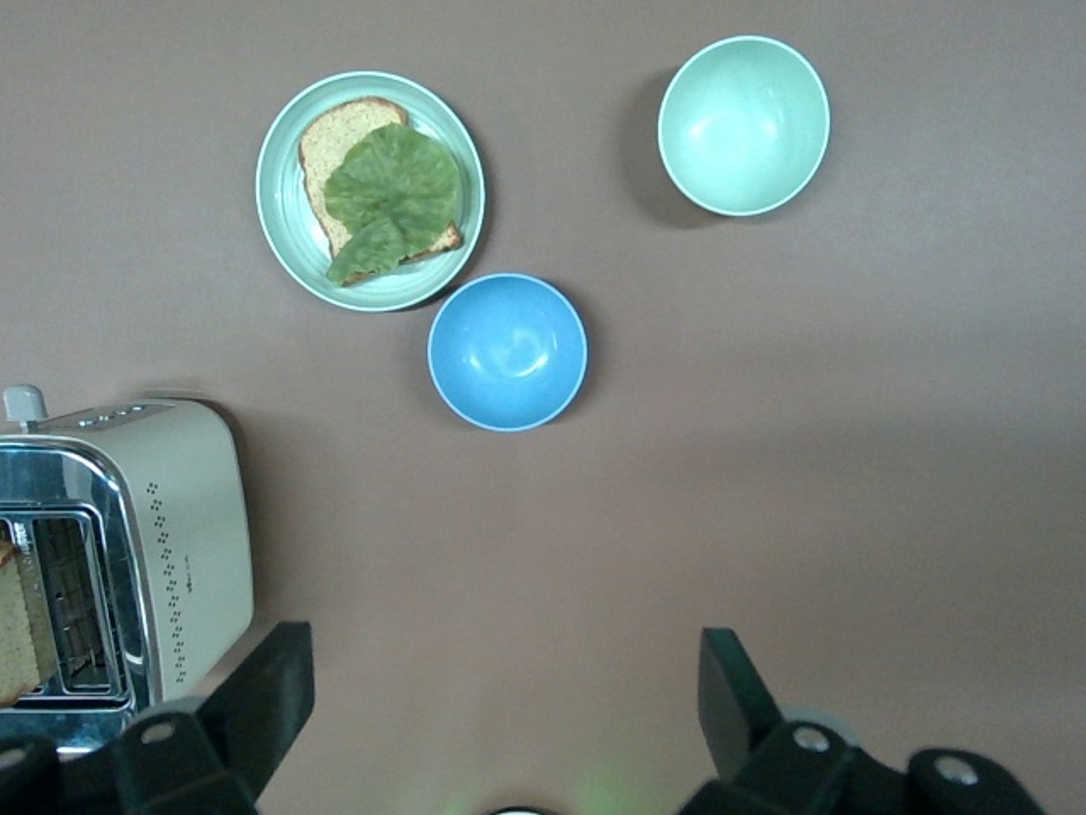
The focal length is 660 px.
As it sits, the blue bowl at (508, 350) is 4 centimeters tall.
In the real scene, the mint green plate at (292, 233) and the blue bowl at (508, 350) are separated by 22 centimeters, point to point.
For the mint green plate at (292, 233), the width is 20 centimeters.
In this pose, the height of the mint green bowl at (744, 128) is 4 centimeters.
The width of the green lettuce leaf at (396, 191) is 11 centimeters.
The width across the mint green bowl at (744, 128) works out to 13 centimeters.
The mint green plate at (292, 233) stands 2 centimeters high.
